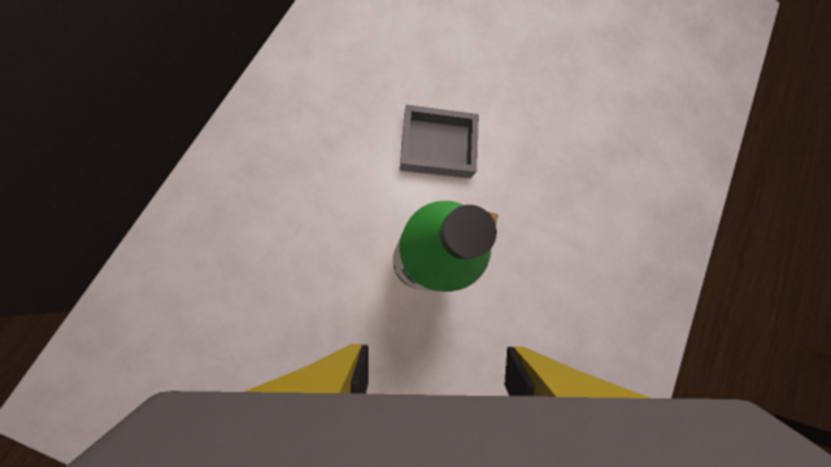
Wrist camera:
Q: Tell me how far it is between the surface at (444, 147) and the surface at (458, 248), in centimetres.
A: 24.9
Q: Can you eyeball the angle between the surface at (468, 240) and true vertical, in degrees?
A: 90
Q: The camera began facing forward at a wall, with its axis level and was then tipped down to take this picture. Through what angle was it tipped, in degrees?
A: 78
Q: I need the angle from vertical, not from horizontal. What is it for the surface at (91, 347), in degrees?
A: 90
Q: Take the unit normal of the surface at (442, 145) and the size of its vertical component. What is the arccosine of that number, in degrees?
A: 0
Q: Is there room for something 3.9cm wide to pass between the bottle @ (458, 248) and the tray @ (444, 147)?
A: Yes
